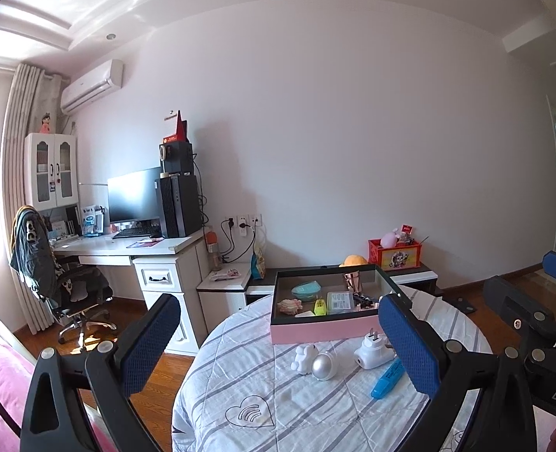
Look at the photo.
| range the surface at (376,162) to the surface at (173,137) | 4.4 ft |
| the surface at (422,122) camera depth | 4.7 ft |
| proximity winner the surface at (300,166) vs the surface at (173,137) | The surface at (173,137) |
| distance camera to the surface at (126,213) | 5.1 ft |
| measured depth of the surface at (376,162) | 5.0 ft |
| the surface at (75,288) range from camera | 4.0 ft |
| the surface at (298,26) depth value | 4.5 ft |
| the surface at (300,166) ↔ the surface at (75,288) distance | 6.0 ft |
